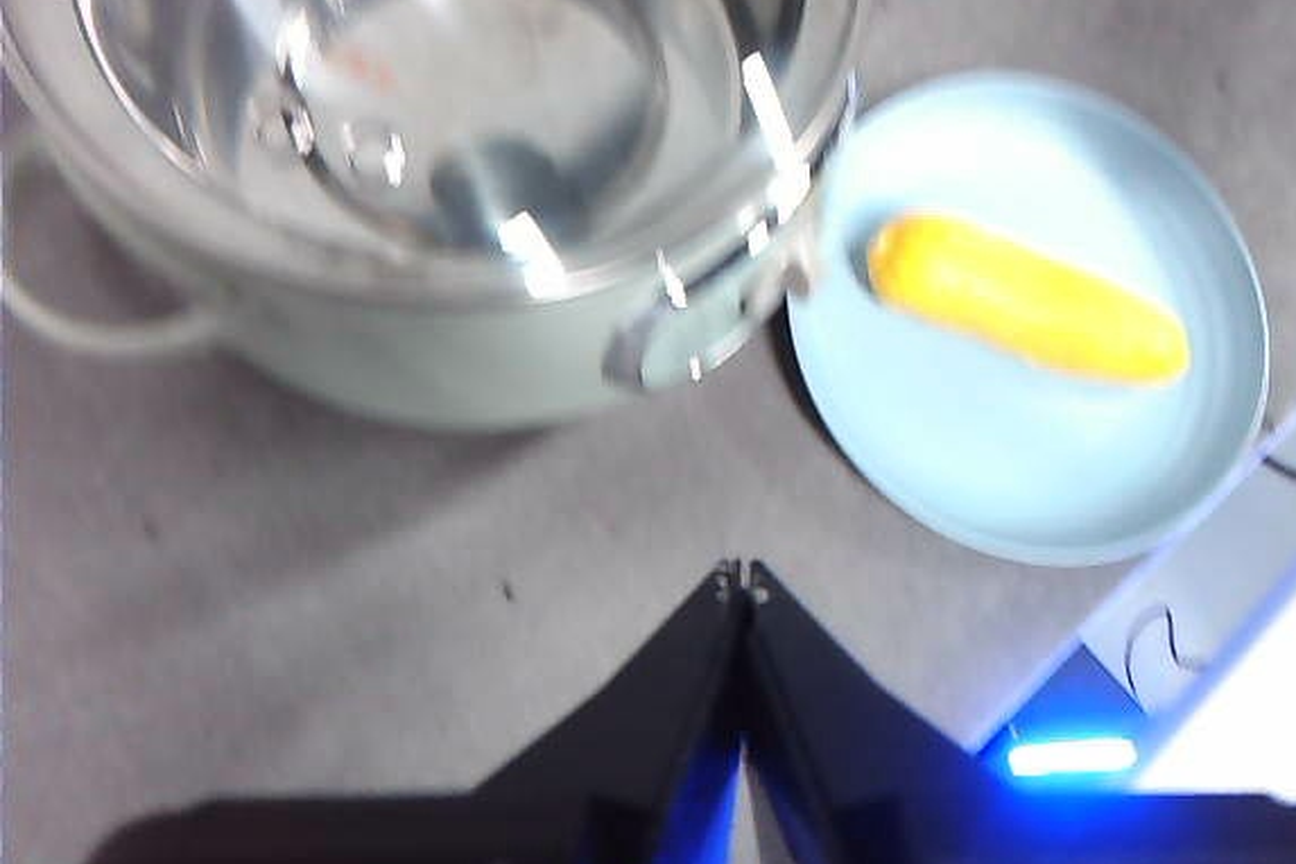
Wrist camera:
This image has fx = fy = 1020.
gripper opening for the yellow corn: 3.9 cm
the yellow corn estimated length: 13.5 cm
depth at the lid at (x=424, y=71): 39.1 cm
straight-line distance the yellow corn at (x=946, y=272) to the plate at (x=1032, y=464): 8.5 cm
